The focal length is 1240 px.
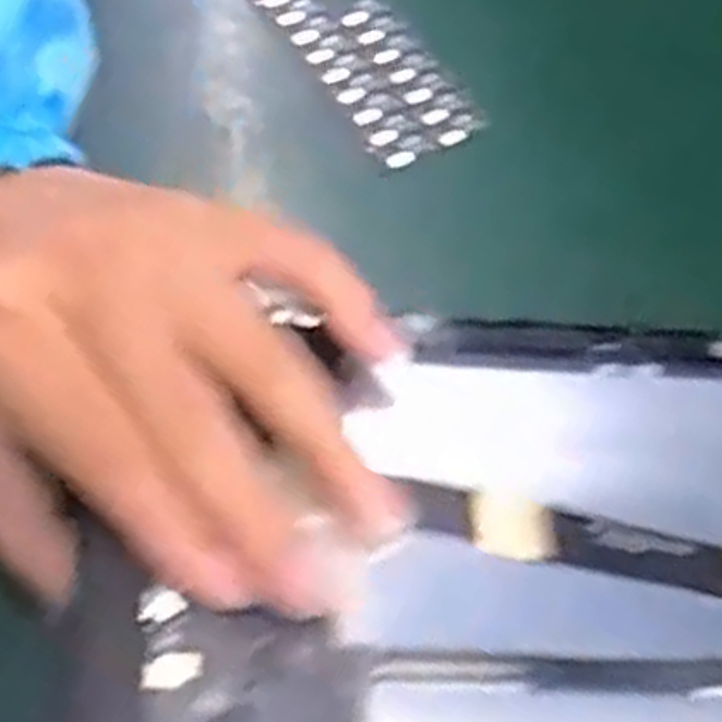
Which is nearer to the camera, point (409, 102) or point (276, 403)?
point (276, 403)

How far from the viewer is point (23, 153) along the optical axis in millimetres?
304

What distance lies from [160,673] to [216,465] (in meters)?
0.043

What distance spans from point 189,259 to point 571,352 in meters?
0.101

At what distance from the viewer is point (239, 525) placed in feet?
0.866

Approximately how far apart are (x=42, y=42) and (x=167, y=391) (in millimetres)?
106

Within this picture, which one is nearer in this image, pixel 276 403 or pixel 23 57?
pixel 276 403

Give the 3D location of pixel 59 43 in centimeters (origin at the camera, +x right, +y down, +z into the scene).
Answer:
(-7.8, -8.2, 31.2)

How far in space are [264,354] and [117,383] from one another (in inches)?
1.32

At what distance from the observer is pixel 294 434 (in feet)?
0.907

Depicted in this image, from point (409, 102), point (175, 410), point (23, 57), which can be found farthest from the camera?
point (409, 102)

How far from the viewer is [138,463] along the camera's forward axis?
26.0 centimetres

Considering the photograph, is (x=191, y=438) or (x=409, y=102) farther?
(x=409, y=102)

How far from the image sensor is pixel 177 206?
28.7cm

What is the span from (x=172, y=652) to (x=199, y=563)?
0.73 inches

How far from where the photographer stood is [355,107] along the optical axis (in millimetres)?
395

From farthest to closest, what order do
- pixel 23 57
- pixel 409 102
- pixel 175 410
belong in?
1. pixel 409 102
2. pixel 23 57
3. pixel 175 410

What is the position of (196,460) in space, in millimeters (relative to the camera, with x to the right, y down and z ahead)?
(-35, 21, 264)

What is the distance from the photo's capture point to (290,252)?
0.288m

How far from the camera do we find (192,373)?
26.6 centimetres

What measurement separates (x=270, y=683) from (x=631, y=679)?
80 millimetres

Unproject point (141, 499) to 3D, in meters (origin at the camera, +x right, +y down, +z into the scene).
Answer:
(-0.046, 0.028, 0.261)

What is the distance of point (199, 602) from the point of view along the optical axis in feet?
0.868
